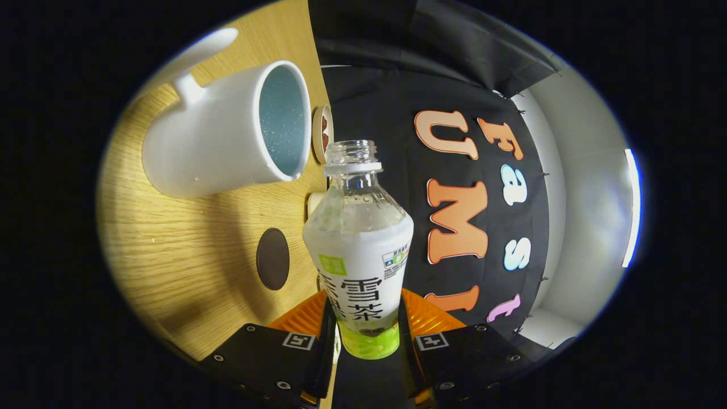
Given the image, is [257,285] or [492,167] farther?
[492,167]

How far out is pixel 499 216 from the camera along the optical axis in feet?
2.274

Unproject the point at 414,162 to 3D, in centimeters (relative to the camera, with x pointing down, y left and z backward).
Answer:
(-21.6, -18.1, -67.8)

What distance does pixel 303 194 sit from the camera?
1.143 feet

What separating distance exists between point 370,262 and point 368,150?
0.187ft

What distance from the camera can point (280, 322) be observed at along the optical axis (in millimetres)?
82

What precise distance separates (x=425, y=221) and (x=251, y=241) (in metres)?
0.585

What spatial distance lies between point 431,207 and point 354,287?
627 millimetres

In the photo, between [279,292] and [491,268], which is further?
[491,268]

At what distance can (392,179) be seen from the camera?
2.174 feet

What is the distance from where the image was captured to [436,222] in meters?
0.651

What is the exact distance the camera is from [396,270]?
0.087 meters

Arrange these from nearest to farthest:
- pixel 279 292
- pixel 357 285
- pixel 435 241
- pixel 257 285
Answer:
pixel 357 285
pixel 257 285
pixel 279 292
pixel 435 241

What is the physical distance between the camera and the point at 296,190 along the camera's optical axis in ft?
1.028

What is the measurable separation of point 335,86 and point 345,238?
3.123 ft

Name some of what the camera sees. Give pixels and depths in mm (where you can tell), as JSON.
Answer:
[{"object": "small round dish", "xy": [322, 134]}, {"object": "white wall", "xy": [590, 187]}, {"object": "wooden table", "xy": [187, 261]}, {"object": "dark round coaster", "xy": [273, 259], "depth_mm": 211}, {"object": "white cup", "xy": [227, 133]}, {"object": "clear plastic bottle", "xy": [360, 244]}]

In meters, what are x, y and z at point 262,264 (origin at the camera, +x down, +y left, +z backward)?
(0.071, 0.123, -0.186)

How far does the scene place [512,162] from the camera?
75.8 cm
